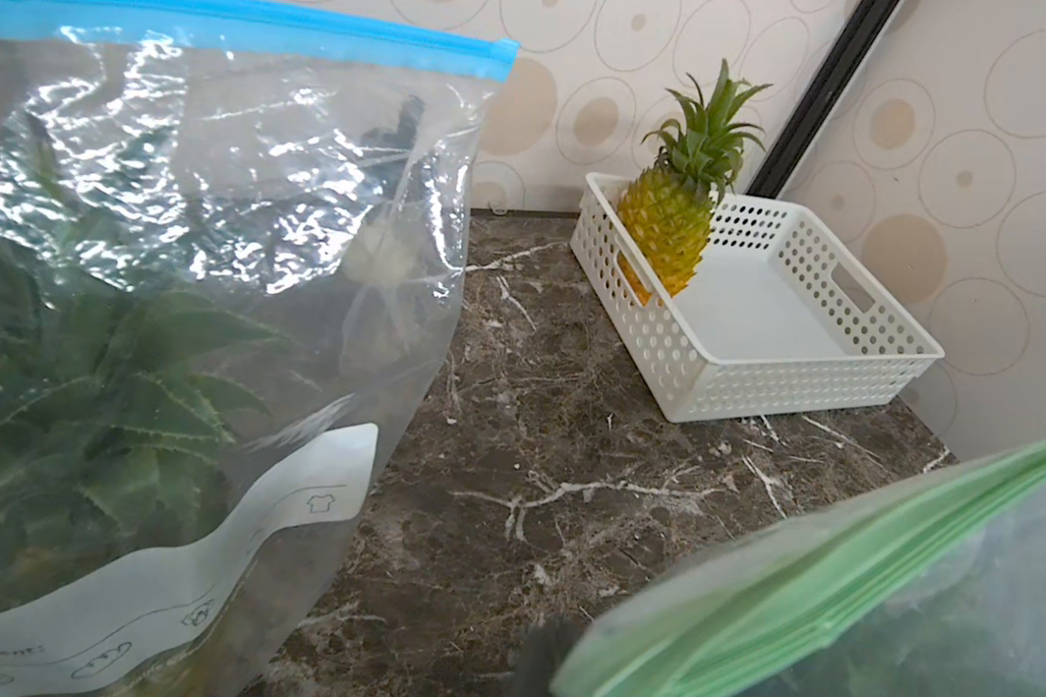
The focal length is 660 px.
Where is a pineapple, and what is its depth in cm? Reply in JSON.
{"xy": [671, 198], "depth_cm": 61.6}
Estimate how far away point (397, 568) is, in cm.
38.6
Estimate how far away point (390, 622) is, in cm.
36.2
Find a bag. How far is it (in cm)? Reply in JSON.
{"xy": [49, 234], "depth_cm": 14.0}
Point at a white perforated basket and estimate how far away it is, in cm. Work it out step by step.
Pixel: (784, 332)
Edges: (595, 291), (935, 341)
Size in the image = √((935 − 595)² + (341 − 291)²) = 344 px
Real size ≈ 36.7 cm
Depth = focal length × real size ÷ size in the image = 660 × 36.7 ÷ 344 = 70.4 cm
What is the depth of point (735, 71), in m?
0.811
